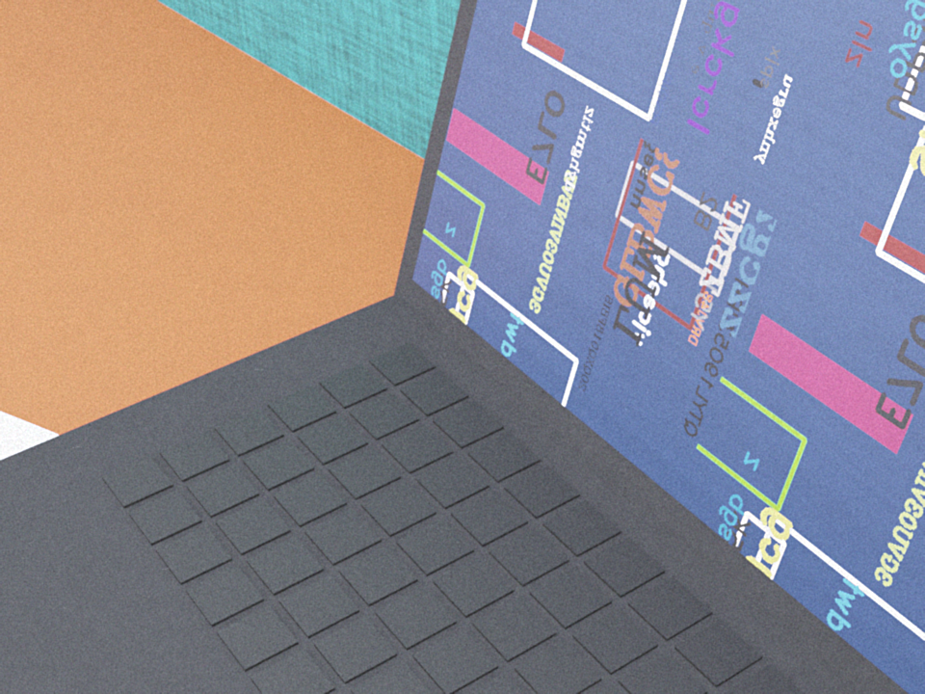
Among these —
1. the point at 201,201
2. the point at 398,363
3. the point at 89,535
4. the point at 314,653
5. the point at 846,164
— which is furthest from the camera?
the point at 201,201

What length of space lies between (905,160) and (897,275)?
0.089ft

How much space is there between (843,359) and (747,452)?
4.2cm

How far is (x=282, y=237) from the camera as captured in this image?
56.6 cm

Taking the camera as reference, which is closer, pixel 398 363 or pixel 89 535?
pixel 89 535

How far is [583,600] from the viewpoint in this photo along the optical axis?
0.394m

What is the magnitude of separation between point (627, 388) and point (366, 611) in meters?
0.099

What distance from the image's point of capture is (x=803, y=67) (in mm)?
361

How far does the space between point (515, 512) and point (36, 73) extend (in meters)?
0.384

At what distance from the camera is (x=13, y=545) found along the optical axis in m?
0.419

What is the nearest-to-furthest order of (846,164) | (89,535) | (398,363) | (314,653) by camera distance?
(846,164)
(314,653)
(89,535)
(398,363)

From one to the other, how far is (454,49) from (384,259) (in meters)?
0.105

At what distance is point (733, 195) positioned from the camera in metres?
0.383

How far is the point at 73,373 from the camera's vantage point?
502mm

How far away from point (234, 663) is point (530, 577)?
0.273 feet

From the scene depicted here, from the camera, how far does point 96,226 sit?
0.577 m

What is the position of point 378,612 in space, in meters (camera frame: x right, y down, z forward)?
(-0.023, 0.072, 0.393)

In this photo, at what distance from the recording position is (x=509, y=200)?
0.457 metres

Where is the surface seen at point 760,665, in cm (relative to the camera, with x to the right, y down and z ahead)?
(7.7, 8.2, 37.5)

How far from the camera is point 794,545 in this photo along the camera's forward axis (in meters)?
0.380

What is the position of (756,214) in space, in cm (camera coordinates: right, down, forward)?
(7.7, -3.4, 37.8)

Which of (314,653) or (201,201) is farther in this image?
(201,201)

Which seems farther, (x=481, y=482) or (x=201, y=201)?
(x=201, y=201)
